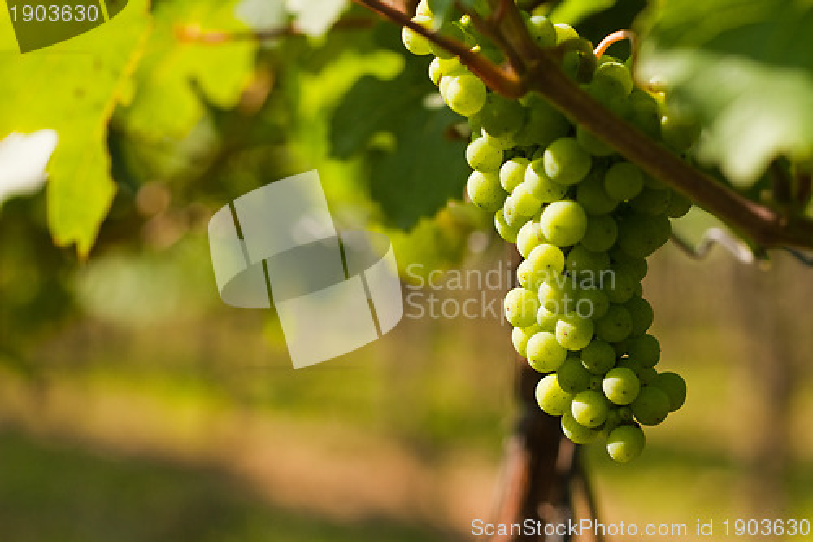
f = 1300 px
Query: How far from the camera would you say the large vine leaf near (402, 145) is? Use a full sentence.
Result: Seen from the camera, the large vine leaf near (402, 145) lies at a depth of 518 millimetres.
